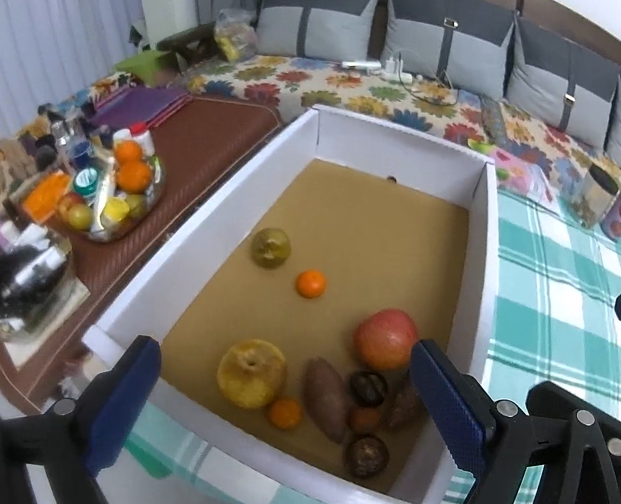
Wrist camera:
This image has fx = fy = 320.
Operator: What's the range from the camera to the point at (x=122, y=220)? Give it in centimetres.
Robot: 48.8
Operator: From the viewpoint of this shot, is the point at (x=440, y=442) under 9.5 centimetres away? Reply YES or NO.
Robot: NO.
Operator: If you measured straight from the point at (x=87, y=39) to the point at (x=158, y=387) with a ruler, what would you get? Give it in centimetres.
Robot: 310.6
